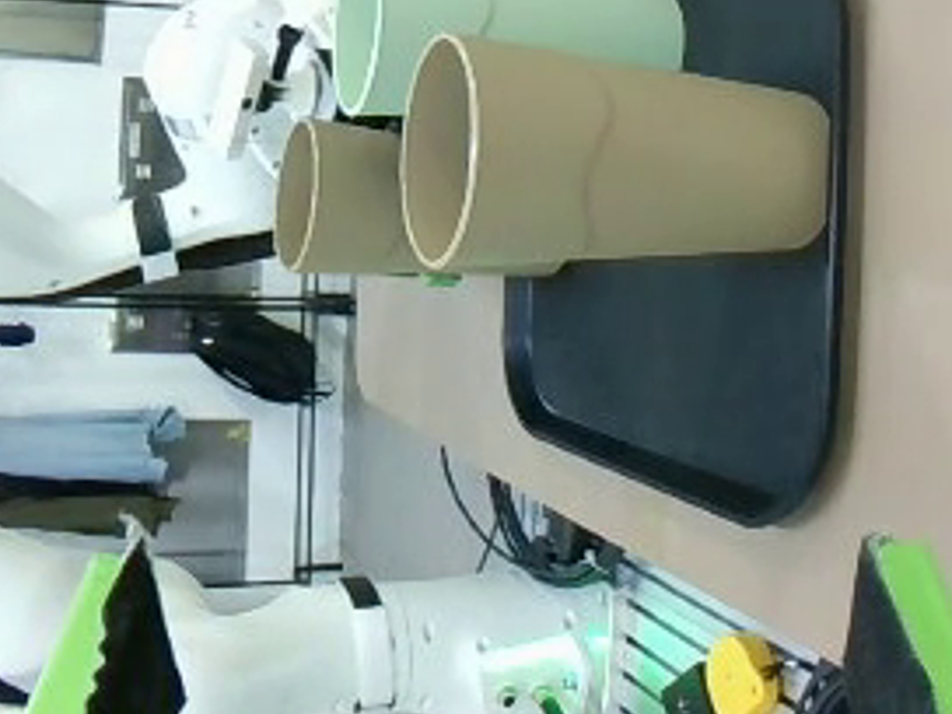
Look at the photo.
Operator: Does the tan cup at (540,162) come in narrower than 2 inches?
A. Yes
B. No
Robot: B
Operator: Picture-wise, does getting the tray at (680,372) to the tan cup require moving it down or up?
A. down
B. up
Robot: B
